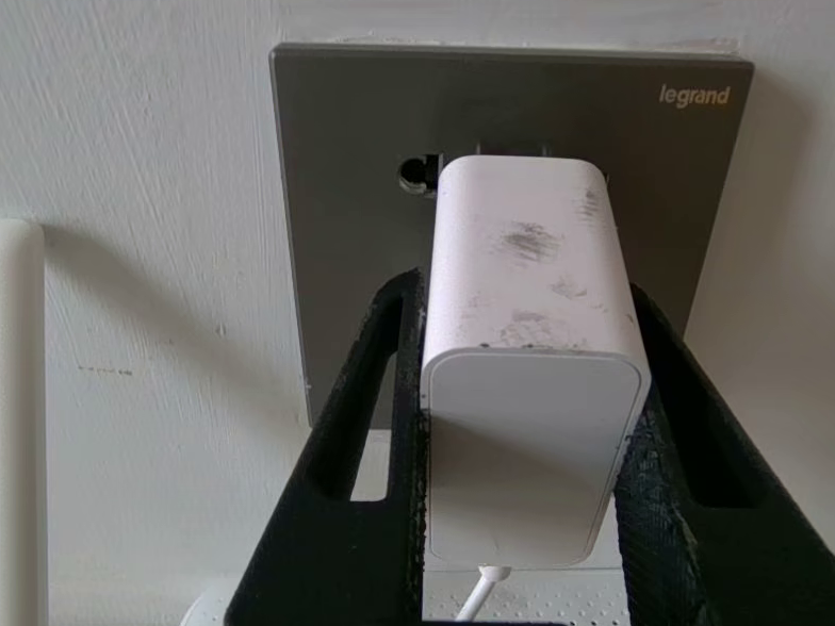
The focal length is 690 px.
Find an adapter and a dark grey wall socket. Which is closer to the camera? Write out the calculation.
Adapter: at (530, 358), depth ≈ 9.1 cm
Dark grey wall socket: at (343, 200), depth ≈ 13.6 cm
Comparison: 9.1 < 13.6
Closer: adapter
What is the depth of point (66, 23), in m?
0.126
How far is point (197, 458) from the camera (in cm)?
18.5
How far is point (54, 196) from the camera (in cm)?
14.4
